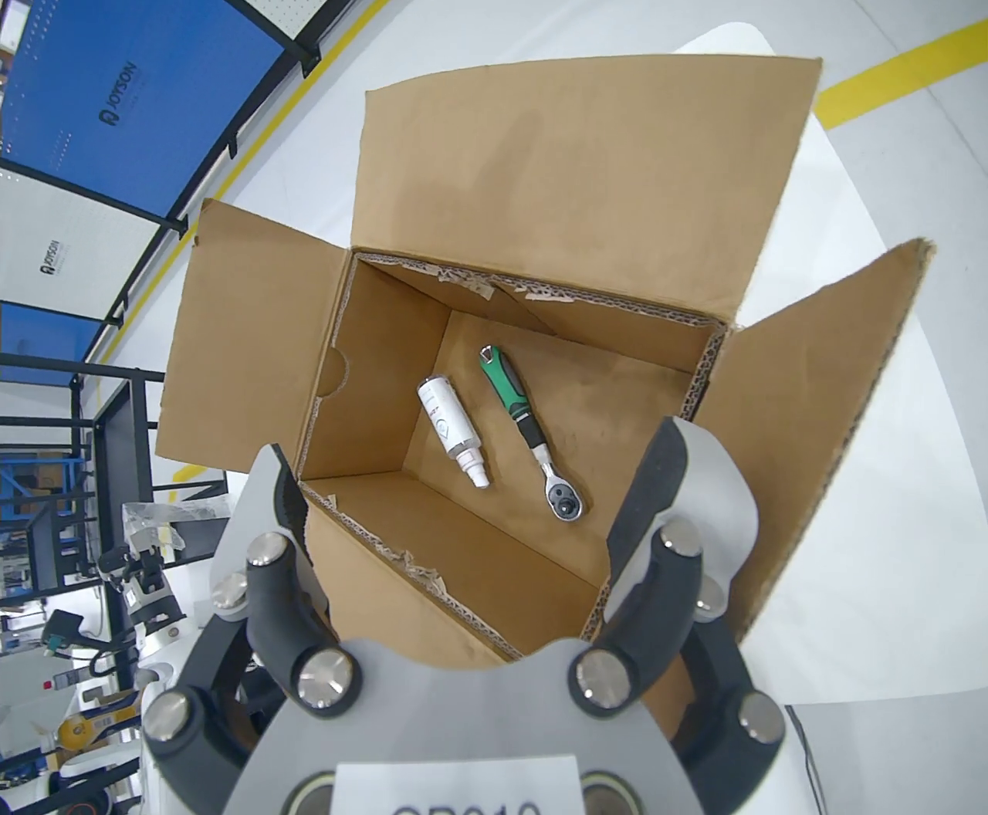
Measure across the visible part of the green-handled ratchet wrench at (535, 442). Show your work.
Real size ≈ 19.2 cm
Endpoints: (487, 346), (574, 520)
Apparent size = √((574 − 487)² + (520 − 346)²) = 195 px
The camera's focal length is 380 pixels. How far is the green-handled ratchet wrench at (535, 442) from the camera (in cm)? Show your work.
Depth = focal length × real size / apparent size = 380 × 19.2 / 195 = 37.4 cm
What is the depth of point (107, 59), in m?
1.475
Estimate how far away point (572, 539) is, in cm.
37.3
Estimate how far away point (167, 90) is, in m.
1.695
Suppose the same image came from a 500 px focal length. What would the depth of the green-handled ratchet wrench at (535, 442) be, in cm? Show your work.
Depth = focal length × real size / apparent size = 500 × 19.2 / 195 = 49.2 cm
